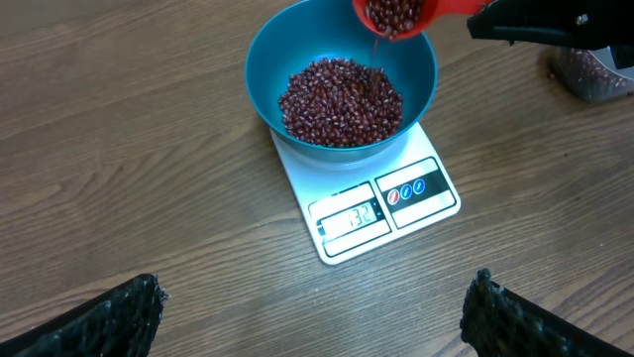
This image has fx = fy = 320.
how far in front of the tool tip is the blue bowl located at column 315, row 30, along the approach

29.7cm.

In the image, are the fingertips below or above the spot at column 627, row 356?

Above.

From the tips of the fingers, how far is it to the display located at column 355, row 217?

roughly 22.5cm

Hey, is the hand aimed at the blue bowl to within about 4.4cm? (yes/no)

no

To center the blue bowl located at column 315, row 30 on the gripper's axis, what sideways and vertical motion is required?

0.3cm to the left, 6.4cm up.

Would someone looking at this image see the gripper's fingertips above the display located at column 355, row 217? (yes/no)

No.

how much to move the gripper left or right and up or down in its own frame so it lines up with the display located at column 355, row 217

3.7cm to the right, 10.1cm down.

